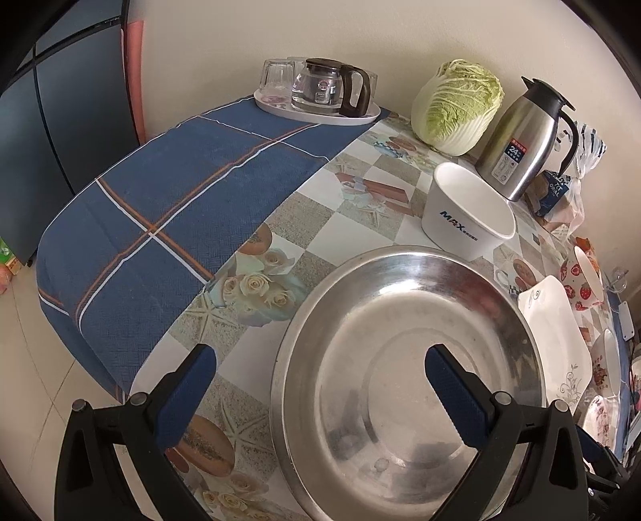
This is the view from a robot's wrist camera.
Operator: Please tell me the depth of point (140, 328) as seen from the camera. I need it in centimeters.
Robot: 14.9
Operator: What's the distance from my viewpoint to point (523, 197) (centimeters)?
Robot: 41.3
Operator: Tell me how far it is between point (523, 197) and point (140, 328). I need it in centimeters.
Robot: 71.2
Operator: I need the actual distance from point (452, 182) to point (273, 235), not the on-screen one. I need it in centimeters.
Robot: 22.4
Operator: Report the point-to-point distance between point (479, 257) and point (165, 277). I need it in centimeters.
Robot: 33.4
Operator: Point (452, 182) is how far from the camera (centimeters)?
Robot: 25.8
